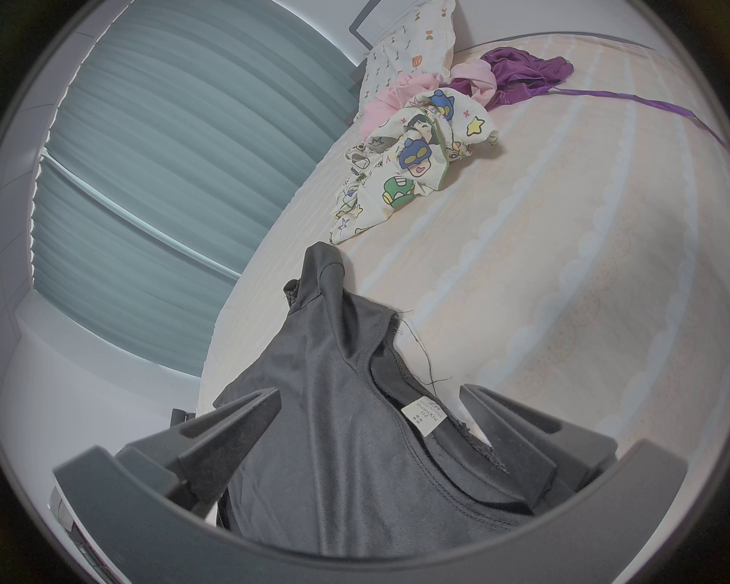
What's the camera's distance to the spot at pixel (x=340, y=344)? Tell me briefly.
0.175 m from the camera.
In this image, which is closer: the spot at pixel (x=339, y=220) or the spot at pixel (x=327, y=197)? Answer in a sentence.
The closer one is the spot at pixel (x=339, y=220).
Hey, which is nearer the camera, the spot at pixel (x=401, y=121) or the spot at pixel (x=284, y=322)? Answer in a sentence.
The spot at pixel (x=401, y=121) is nearer.
